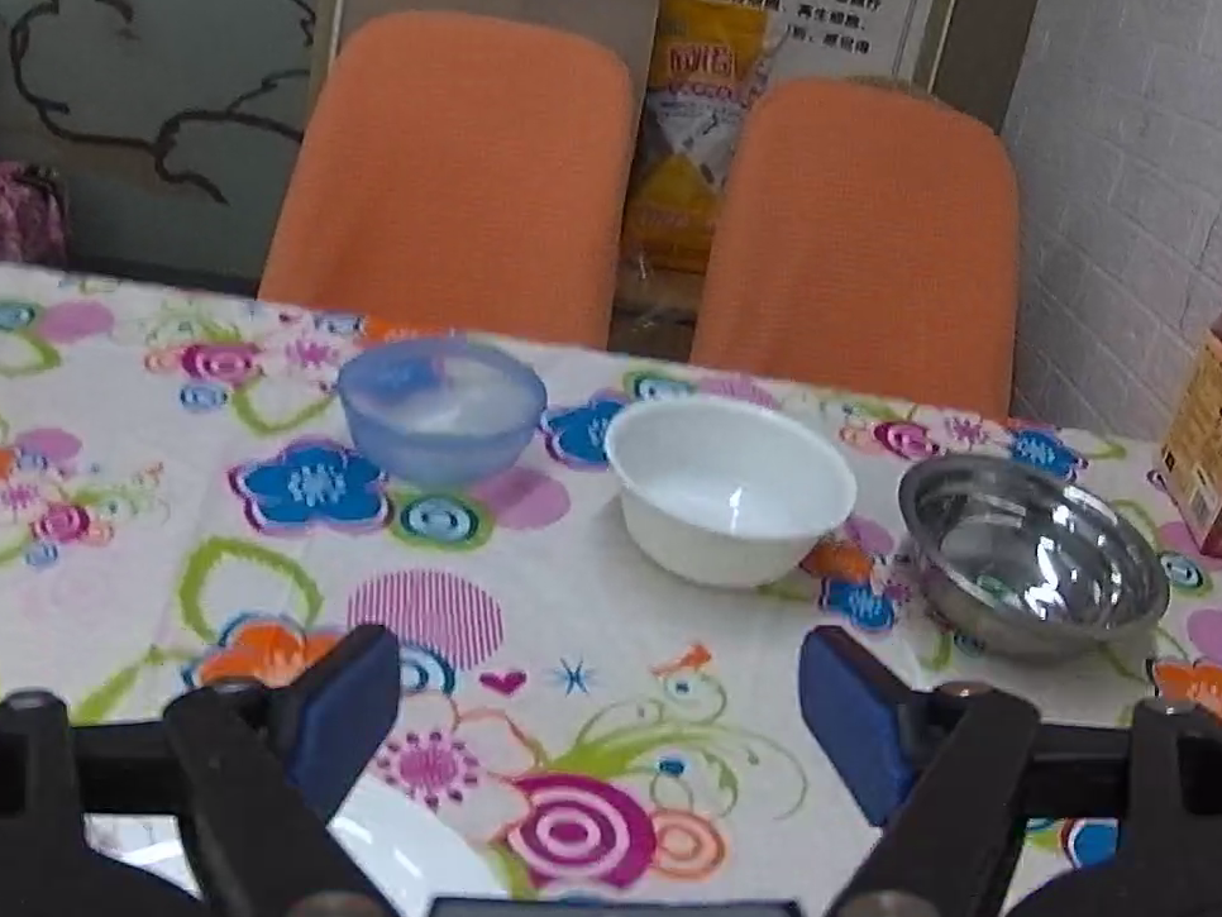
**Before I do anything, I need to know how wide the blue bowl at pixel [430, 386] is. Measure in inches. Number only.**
3.6

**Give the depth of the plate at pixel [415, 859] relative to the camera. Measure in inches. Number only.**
8.6

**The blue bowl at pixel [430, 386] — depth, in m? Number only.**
0.470

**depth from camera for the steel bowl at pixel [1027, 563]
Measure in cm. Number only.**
42.9

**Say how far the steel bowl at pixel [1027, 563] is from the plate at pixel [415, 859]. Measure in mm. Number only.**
331

